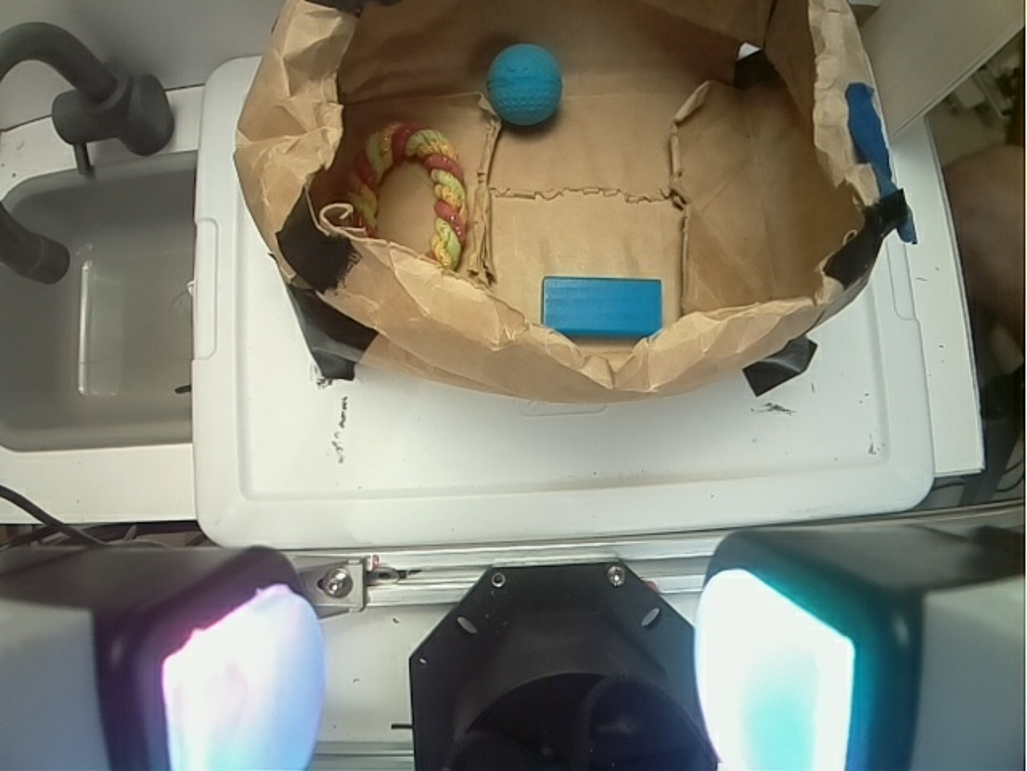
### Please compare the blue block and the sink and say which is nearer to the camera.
The blue block.

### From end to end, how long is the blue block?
2.5 in.

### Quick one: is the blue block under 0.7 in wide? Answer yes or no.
No.

